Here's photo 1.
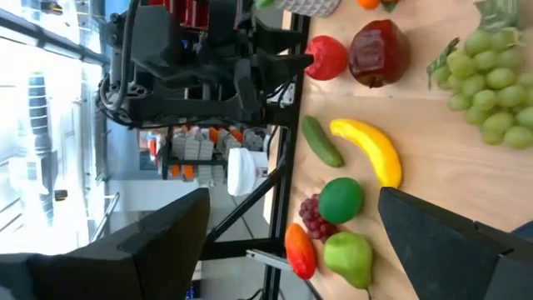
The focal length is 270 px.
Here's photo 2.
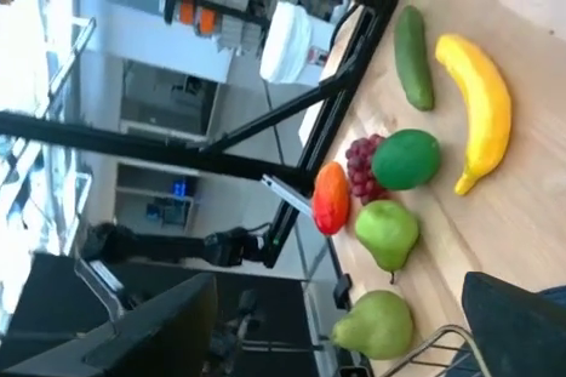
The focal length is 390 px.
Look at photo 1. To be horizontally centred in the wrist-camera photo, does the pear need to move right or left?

Left

